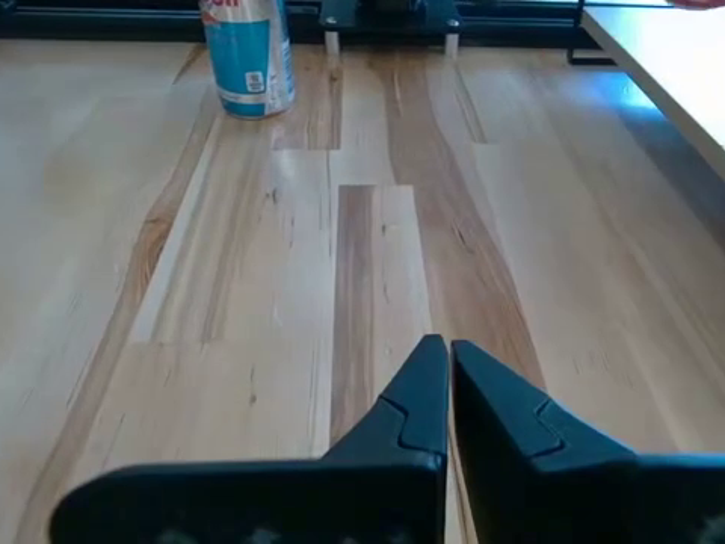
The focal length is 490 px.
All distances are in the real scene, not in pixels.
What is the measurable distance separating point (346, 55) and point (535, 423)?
43.2 centimetres

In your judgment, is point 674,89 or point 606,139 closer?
point 674,89

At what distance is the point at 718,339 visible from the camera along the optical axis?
20.9 centimetres

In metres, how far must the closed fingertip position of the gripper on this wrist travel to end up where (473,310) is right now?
0.12

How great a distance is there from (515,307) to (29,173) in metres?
0.29

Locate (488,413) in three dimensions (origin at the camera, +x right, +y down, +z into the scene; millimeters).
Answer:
(19, 21, 71)

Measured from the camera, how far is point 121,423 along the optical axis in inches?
7.59

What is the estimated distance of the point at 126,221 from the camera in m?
0.28

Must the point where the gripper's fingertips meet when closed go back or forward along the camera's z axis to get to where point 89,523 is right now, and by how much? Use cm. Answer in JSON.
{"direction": "back", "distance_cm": 7.0}

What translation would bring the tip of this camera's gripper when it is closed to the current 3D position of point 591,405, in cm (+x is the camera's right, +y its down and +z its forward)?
(7.1, 3.5, 8.2)

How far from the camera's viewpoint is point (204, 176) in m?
0.31

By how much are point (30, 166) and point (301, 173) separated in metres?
0.16

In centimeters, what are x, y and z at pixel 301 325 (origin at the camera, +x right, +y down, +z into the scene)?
(-2.7, 2.4, 22.4)

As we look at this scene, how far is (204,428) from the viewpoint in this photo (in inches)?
7.49

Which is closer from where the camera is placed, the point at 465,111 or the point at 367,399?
the point at 367,399

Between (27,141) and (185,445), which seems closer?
(185,445)

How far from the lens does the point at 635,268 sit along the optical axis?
0.798ft

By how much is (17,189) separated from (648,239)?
36.0 cm

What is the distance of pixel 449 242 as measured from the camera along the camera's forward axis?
261 mm

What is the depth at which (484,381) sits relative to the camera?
0.08 metres

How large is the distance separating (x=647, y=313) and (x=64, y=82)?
0.44 meters

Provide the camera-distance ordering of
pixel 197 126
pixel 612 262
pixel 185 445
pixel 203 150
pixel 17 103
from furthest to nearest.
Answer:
pixel 17 103 > pixel 197 126 > pixel 203 150 > pixel 612 262 > pixel 185 445

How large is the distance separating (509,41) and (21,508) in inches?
18.70

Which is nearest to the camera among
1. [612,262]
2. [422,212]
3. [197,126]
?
[612,262]

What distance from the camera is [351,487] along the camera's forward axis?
0.113ft

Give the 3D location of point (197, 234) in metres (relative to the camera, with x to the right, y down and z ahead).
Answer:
(-0.086, -0.020, 0.269)

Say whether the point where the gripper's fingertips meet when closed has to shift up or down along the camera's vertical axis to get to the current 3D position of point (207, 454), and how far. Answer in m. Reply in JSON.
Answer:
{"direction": "down", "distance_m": 0.047}
